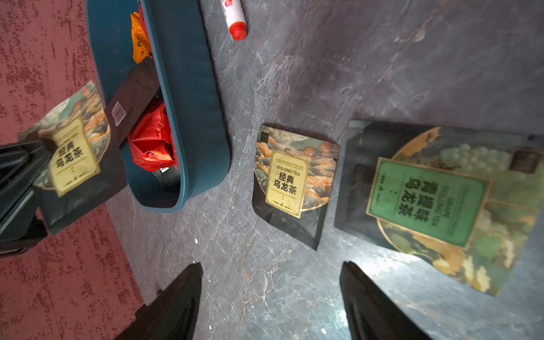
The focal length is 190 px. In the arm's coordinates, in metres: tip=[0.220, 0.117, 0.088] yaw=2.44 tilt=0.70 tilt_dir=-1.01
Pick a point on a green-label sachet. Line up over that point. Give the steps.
Green-label sachet: at (435, 200)
Spot straight below the gripper: (332, 212)
Offset right in the image: about 0.060 m
Offset up in the image: about 0.028 m
Image right, in the arm's axes = (cos(yaw), sin(yaw)) = (cos(2.44), sin(2.44)) = (-0.764, 0.645)
Image up, in the arm's axes = (-sin(yaw), cos(yaw)) = (-0.645, -0.764)
Move = offset right * image right + offset up * image up = 0.060 * (-0.764, 0.645) + 0.028 * (-0.645, -0.764) = (-0.064, 0.017) m
Target = tip + move = (0.220, 0.117) + (-0.064, 0.017) = (0.156, 0.134) m
Length of the move = sqrt((-0.064)^2 + 0.017^2) = 0.066 m
Lined up before the move (within 0.02 m)? 0.066 >= 0.02, so no
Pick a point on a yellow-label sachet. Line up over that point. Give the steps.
Yellow-label sachet: at (293, 182)
Spot straight below the gripper: (332, 212)
Offset right in the image: about -0.033 m
Offset up in the image: about 0.018 m
Image right, in the arm's axes = (cos(yaw), sin(yaw)) = (cos(2.44), sin(2.44)) = (-0.764, 0.645)
Image up, in the arm's axes = (-sin(yaw), cos(yaw)) = (-0.645, -0.764)
Move = offset right * image right + offset up * image up = -0.033 * (-0.764, 0.645) + 0.018 * (-0.645, -0.764) = (0.014, -0.035) m
Target = tip + move = (0.220, 0.117) + (0.014, -0.035) = (0.234, 0.082) m
Length of the move = sqrt(0.014^2 + (-0.035)^2) = 0.038 m
Lined up before the move (within 0.02 m)? 0.038 >= 0.02, so no
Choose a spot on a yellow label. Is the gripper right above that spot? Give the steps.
Yellow label: at (70, 159)
Spot straight below the gripper: (332, 212)
Offset right in the image: about -0.159 m
Offset up in the image: about 0.040 m
Image right, in the arm's axes = (cos(yaw), sin(yaw)) = (cos(2.44), sin(2.44)) = (-0.764, 0.645)
Image up, in the arm's axes = (-sin(yaw), cos(yaw)) = (-0.645, -0.764)
Move = offset right * image right + offset up * image up = -0.159 * (-0.764, 0.645) + 0.040 * (-0.645, -0.764) = (0.096, -0.133) m
Target = tip + move = (0.220, 0.117) + (0.096, -0.133) = (0.316, -0.016) m
Length of the move = sqrt(0.096^2 + (-0.133)^2) = 0.164 m
Lined up (within 0.02 m)? 0.164 >= 0.02, so no
